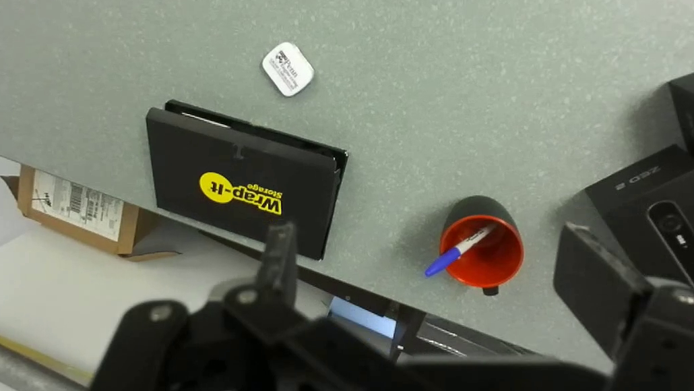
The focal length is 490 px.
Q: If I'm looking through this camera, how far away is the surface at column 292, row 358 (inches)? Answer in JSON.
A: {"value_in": 3.6}
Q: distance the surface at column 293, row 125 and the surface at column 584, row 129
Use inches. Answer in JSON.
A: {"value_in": 13.7}
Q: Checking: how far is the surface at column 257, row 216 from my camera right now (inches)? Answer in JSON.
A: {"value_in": 26.3}
